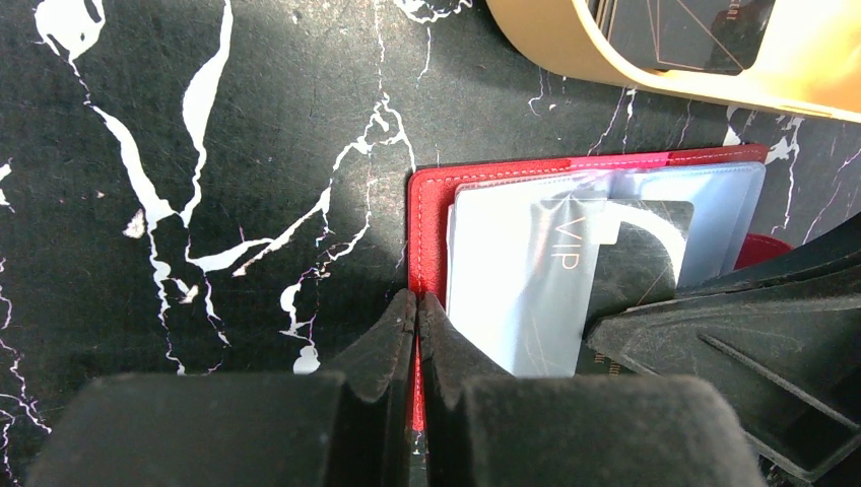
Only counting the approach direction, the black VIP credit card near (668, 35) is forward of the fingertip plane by 3.1 cm.
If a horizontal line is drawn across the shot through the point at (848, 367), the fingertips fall above it.
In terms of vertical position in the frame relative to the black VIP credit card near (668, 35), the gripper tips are further down.
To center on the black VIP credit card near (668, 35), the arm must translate right.
